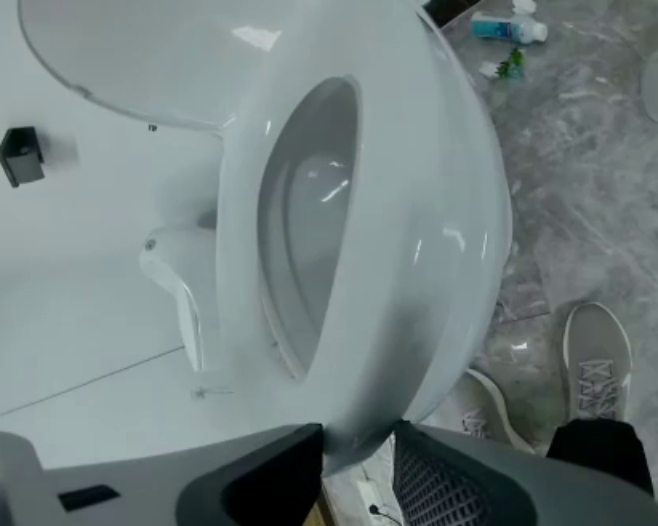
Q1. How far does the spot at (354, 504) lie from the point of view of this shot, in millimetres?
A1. 692 millimetres

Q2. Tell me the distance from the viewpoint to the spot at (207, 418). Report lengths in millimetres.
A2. 1332 millimetres

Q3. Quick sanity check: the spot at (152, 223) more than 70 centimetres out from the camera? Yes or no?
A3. yes

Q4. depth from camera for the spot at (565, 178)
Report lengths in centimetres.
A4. 31.2 centimetres

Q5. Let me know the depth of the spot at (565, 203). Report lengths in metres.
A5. 0.313 metres

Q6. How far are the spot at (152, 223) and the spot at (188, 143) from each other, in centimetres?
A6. 56.5 centimetres

